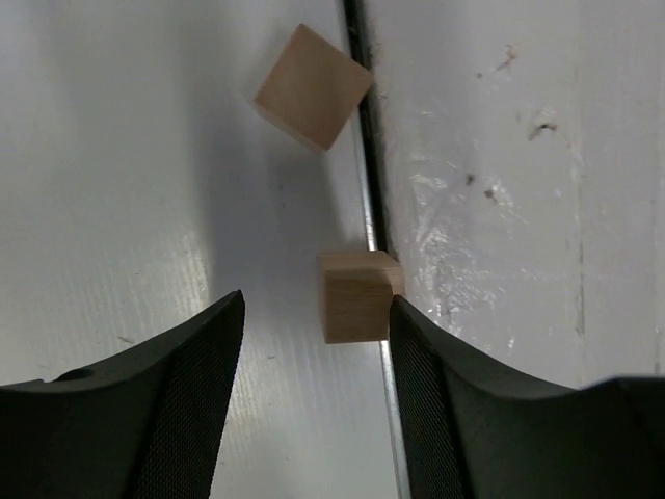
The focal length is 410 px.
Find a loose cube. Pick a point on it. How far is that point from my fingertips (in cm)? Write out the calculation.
Where the fingertips would meet: at (314, 300), depth ≈ 14.9 cm
Loose cube: at (356, 297), depth ≈ 15.1 cm
Ahead = object depth − fingertip depth = 15.1 − 14.9 = 0.2 cm
Right of the fingertips ≈ 1.6 cm
Down from the fingertips ≈ -0.1 cm
Straight-line distance = √(ahead² + right² + down²) = √(0.2² + 1.6² + (-0.1)²) = 1.6 cm
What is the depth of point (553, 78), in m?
0.171
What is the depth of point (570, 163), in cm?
18.0
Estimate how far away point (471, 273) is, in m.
0.183
